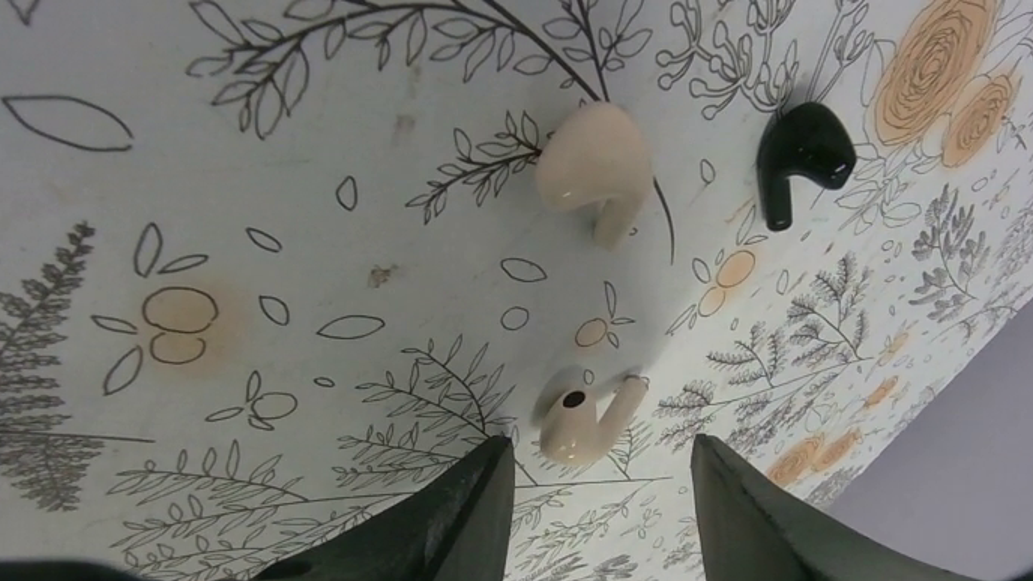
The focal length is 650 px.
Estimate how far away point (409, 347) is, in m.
0.116
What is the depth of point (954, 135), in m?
0.179
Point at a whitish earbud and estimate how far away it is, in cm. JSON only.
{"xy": [596, 158], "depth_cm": 9.9}
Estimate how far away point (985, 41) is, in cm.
15.8
